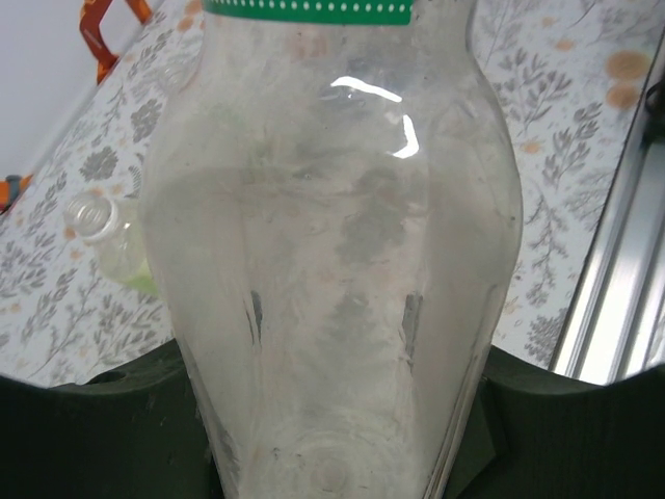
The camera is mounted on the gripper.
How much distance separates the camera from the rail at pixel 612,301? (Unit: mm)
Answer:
Roughly 347 mm.
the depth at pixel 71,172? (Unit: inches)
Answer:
Roughly 22.9 in.
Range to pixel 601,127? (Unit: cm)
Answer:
Roughly 40.6 cm.
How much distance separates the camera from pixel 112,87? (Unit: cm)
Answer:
Roughly 62.8 cm.
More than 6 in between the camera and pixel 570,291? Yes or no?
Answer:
Yes.
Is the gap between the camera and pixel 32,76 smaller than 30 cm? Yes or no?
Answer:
No.
